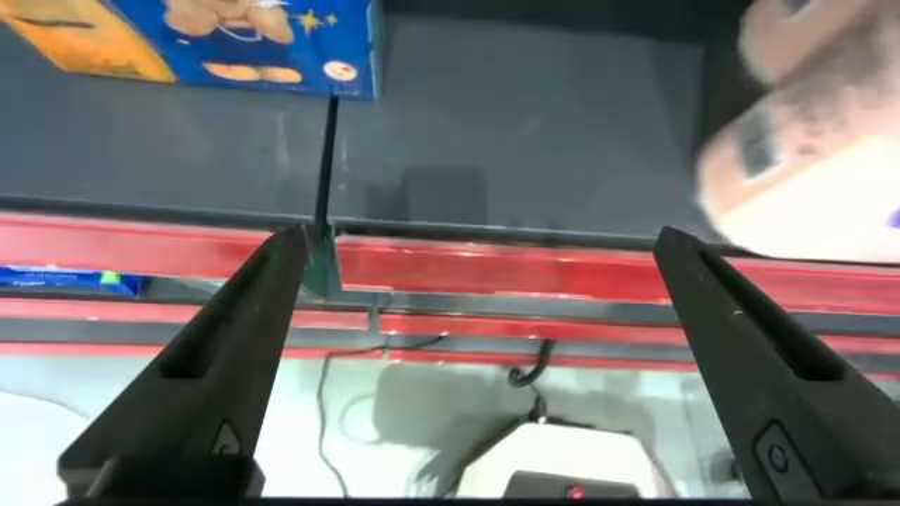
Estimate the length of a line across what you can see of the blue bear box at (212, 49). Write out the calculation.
Real size ≈ 16.4 cm
Edges: (35, 49), (374, 49)
Size in the image = 374 - 35 = 339 px
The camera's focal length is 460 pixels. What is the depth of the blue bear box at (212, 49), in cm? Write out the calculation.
Distance from the camera = focal length · real size / size in the image = 460 · 16.4 / 339 = 22.3 cm
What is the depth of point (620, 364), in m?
1.088
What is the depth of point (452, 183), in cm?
25.3
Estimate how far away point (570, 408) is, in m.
1.172
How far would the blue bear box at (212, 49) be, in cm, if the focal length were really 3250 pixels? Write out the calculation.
Distance from the camera = focal length · real size / size in the image = 3250 · 16.4 / 339 = 157.2 cm
